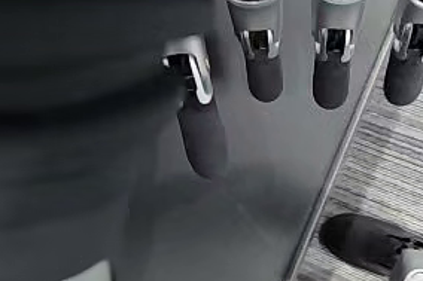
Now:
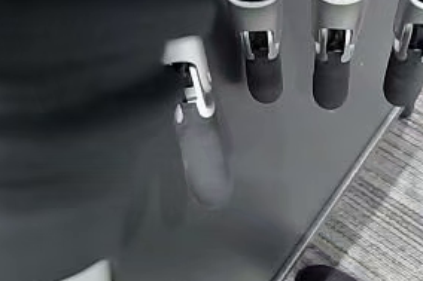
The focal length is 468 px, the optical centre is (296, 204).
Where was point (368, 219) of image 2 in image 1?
[379, 159]
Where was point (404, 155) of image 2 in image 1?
hidden
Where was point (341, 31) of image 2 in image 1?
on the gripper
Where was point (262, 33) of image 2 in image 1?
on the gripper
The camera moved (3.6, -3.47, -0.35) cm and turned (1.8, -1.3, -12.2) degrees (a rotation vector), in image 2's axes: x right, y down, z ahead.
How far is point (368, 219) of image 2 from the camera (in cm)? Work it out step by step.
Same point in image 1: (379, 159)
Lens distortion: small
With the camera's turn undone = (379, 159) rotated by (-1.8, 1.3, 12.2) degrees = (396, 193)
Parallax in x = 396 − 368 = 28 px
Pixels from centre = 396 − 296 = 100 px
Depth = (focal length × move right − pixels from centre × move ahead) / parallax = (468 × 3.6 − 100 × (-0.35)) / 28 = (1684.8 − (-35)) / 28 = 1719.8 / 28 = 61.4 cm
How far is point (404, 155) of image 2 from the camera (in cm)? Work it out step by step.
Same point in image 1: hidden, so can't triangulate
Estimated depth ≈ 62.5 cm
